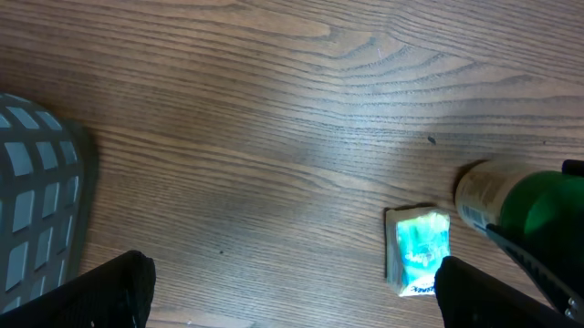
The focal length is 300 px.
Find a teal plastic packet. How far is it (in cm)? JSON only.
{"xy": [416, 226], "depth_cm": 24.9}
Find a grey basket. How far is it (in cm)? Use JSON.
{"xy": [43, 172], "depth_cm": 17.8}
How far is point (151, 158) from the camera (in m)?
0.262
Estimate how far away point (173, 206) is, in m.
0.270
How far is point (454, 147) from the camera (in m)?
0.269
